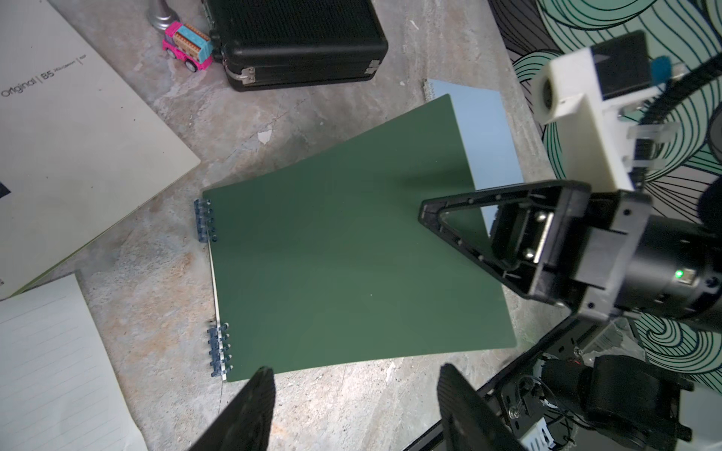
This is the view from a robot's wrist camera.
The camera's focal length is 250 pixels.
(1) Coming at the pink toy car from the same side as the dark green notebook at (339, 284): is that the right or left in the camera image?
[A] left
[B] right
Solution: [B] right
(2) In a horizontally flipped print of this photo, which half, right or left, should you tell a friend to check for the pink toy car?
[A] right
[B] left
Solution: [A] right
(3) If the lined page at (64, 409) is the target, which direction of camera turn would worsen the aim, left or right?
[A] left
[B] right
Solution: [B] right
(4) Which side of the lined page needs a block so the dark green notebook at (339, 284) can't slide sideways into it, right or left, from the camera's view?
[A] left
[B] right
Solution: [B] right
